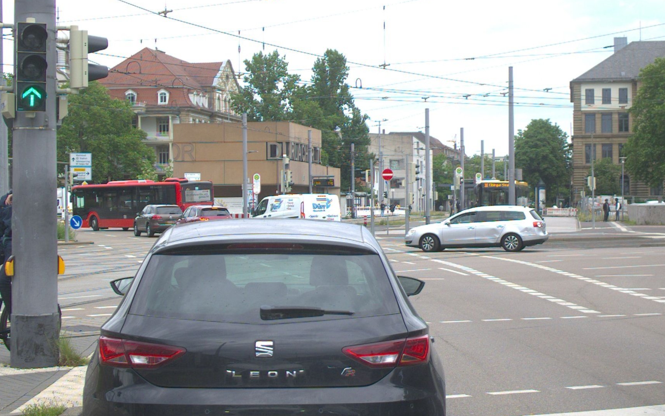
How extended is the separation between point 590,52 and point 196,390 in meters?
31.0

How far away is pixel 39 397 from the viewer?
10.5 metres

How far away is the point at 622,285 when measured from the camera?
2553cm

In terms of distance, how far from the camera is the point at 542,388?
37.4ft

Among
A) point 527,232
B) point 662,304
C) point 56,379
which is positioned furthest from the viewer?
point 527,232

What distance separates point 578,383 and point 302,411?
6.56 m

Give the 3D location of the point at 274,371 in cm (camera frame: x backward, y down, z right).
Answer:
(-570, 70, -25)

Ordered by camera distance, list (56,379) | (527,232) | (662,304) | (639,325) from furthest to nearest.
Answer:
1. (527,232)
2. (662,304)
3. (639,325)
4. (56,379)

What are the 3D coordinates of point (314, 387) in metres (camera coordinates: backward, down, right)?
(-5.64, 0.76, -0.08)

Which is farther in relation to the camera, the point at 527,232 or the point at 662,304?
the point at 527,232

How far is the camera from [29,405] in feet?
33.0

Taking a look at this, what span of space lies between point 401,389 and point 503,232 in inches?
1488

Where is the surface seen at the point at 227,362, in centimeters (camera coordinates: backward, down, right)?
(-567, 66, -45)

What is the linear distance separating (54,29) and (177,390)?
7050 mm

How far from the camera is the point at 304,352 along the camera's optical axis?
5.71 meters

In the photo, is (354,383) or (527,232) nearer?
(354,383)

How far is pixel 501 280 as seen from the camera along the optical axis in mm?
26800

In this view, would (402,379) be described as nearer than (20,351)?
Yes

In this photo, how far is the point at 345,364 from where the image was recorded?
573cm

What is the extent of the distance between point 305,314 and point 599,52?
3071cm

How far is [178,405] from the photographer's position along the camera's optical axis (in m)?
5.61

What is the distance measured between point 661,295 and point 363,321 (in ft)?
61.1

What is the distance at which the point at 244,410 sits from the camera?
5658 millimetres
